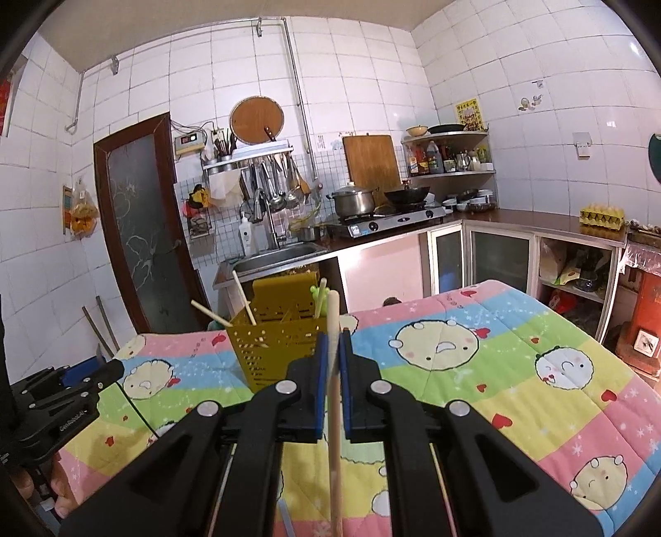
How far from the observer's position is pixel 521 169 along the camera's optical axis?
1.399 m

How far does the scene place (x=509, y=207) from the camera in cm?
163.3

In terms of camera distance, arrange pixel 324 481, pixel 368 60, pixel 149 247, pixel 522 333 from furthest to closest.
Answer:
pixel 368 60
pixel 149 247
pixel 522 333
pixel 324 481

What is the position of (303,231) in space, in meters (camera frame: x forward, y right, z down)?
(1.678, -0.184, -0.262)

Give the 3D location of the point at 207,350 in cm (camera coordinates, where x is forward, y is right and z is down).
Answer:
(50.7, -28.0, 17.8)

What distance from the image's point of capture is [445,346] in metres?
0.380

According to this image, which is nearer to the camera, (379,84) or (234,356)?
(234,356)

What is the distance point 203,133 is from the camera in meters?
1.333

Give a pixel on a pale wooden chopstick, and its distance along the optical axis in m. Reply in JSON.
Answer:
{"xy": [334, 396], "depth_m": 0.108}

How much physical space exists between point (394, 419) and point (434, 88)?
271.6 cm

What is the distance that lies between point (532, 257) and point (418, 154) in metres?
1.262

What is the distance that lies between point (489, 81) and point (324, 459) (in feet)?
7.803

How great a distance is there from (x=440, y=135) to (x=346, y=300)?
57.23 inches

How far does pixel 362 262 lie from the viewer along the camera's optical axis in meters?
1.374

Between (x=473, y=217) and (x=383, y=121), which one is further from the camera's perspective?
(x=383, y=121)

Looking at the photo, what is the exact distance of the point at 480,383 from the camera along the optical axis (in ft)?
0.912

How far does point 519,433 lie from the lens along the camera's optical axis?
18.1 cm

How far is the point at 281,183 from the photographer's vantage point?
1.573 metres
